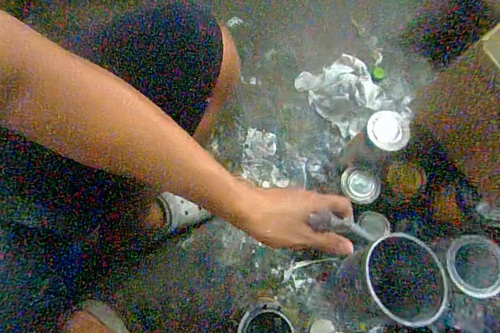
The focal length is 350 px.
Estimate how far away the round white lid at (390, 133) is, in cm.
60.8
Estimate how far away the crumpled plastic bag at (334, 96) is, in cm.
80.7
